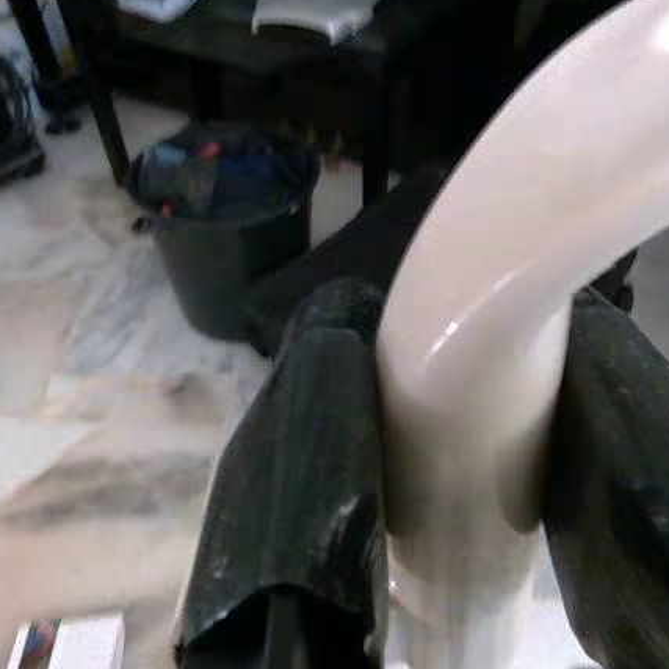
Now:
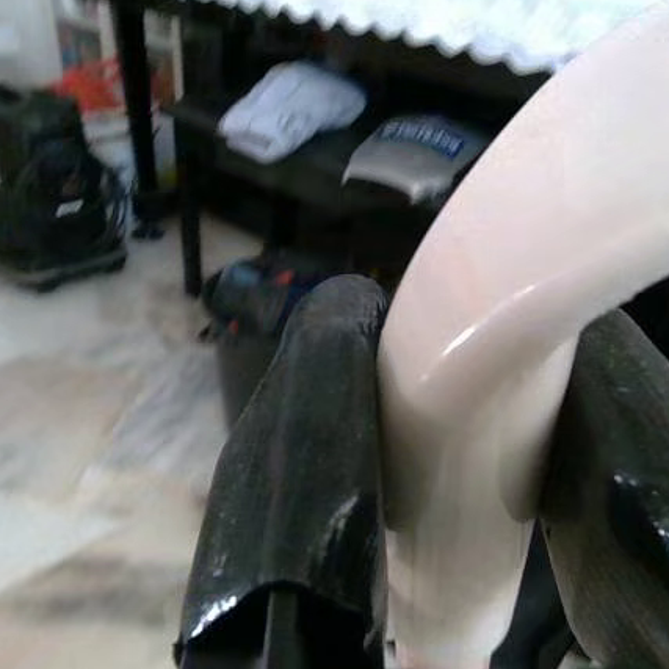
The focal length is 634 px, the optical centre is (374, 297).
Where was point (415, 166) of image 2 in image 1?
[329, 1]
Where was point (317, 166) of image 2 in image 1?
[224, 18]
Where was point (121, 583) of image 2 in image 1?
[108, 481]
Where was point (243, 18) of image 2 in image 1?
out of view
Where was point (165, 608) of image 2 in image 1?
[155, 496]
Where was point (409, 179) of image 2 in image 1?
[325, 16]
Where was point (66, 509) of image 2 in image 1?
[38, 422]
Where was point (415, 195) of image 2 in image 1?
[335, 33]
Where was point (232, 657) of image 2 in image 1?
on the gripper
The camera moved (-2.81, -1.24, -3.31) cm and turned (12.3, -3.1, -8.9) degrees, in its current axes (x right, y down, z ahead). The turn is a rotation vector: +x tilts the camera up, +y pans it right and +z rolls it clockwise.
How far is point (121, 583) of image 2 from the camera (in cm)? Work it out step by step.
Match in image 1: (108, 481)
Lens distortion: small
Without the rotation = (108, 481) rotated by (-12.3, 3.1, 8.9) degrees = (90, 589)
Shift in x = 90 - 121 = -31 px
Pixels from centre = 90 - 374 = -284 px
Depth = (focal length * move right - pixels from centre * move ahead) / shift = (634 * (-2.81) - (-284) * (-3.31)) / (-31) = (-1781.54 - 940.04) / (-31) = -2721.58 / (-31) = 87.8 cm
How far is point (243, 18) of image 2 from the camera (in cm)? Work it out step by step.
Match in image 1: out of view, so can't triangulate
Depth by eye ≈ 112.3 cm
